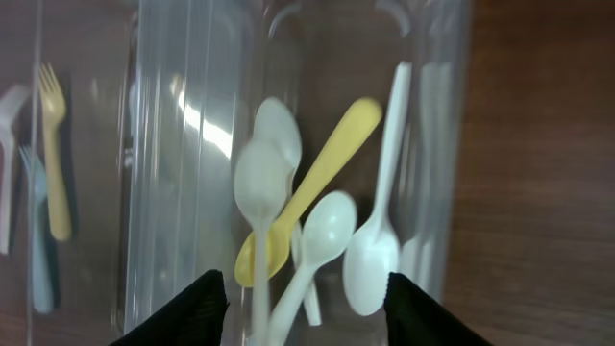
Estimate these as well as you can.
which way does the blue fork at (x=41, y=274) need to move to get to the yellow spoon at (x=361, y=118)? left or right?
right
Horizontally in the photo, is the path from the white spoon at (x=332, y=219) to the blue fork at (x=41, y=274) to the right or to the left?
left
Horizontal direction for moving the blue fork at (x=41, y=274) to the white handle at (x=400, y=90)? (left/right)
right
Is a 24 cm forward movement of the gripper going to overshoot the white spoon at (x=332, y=219) with the fingertips? Write 1 for yes and 0 for no.
1
